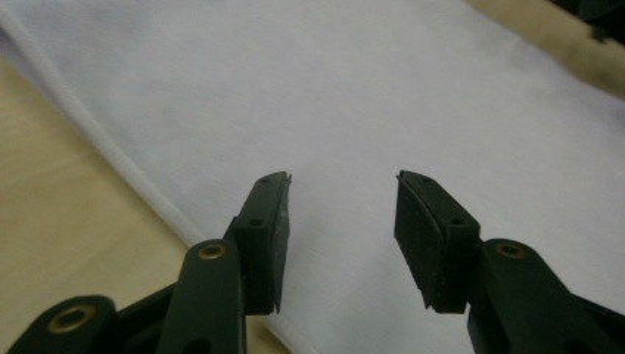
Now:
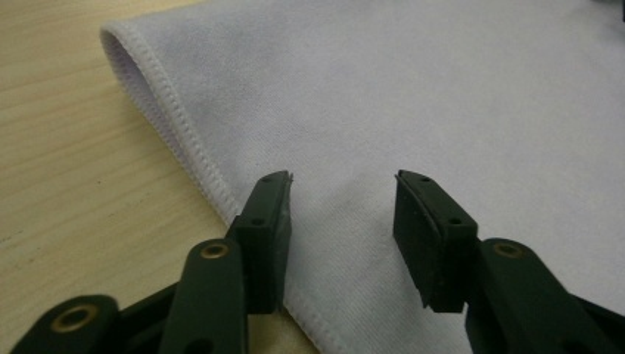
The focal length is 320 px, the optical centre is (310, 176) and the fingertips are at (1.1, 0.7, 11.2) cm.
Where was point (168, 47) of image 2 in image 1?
[32, 15]
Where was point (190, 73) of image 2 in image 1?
[55, 36]
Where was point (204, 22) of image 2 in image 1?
[66, 1]
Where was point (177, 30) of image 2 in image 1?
[39, 3]
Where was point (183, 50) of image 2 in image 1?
[46, 20]
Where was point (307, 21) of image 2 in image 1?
[165, 3]
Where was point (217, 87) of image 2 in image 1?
[81, 48]
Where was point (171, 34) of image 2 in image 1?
[34, 6]
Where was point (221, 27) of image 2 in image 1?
[82, 5]
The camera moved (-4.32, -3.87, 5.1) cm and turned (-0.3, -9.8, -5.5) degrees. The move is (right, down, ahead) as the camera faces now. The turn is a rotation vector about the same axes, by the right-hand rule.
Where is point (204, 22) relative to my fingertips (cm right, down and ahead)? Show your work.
Match in image 1: (66, 1)
Lens distortion: small
Without the rotation = (66, 1) rotated by (0.3, 9.8, 5.5) degrees = (158, -2)
Disparity in x = 158 - 204 = -46 px
Pixels from centre = 158 - 310 = -152 px
Depth = (focal length * move right - pixels from centre * move ahead) / disparity = (320 * (-4.32) - (-152) * 5.1) / (-46) = (-1382.4 - (-775.2)) / (-46) = -607.2 / (-46) = 13.2 cm
Right of the camera = (x - centre x) * depth / focal length = (204 - 310) * 13.2 / 320 = -4.4 cm
Down from the camera = (y - centre y) * depth / focal length = (22 - 176) * 13.2 / 320 = -6.4 cm
Offset = (right, down, depth) - fingertips = (-4.4, -6.4, 13.2) - (1.1, 0.7, 11.2) = (-5.5, -7.1, 2.0) cm
Would the fingertips close on that exact spot? no
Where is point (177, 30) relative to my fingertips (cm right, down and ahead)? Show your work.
Match in image 1: (39, 3)
Lens distortion: small
Without the rotation = (39, 3) rotated by (0.3, 9.8, 5.5) degrees = (136, 0)
Disparity in x = 136 - 177 = -41 px
Pixels from centre = 136 - 310 = -174 px
Depth = (focal length * move right - pixels from centre * move ahead) / disparity = (320 * (-4.32) - (-174) * 5.1) / (-41) = (-1382.4 - (-887.4)) / (-41) = -495 / (-41) = 12.1 cm
Right of the camera = (x - centre x) * depth / focal length = (177 - 310) * 12.1 / 320 = -5.0 cm
Down from the camera = (y - centre y) * depth / focal length = (30 - 176) * 12.1 / 320 = -5.5 cm
Offset = (right, down, depth) - fingertips = (-5.0, -5.5, 12.1) - (1.1, 0.7, 11.2) = (-6.1, -6.2, 0.9) cm
Would the fingertips close on that exact spot? no
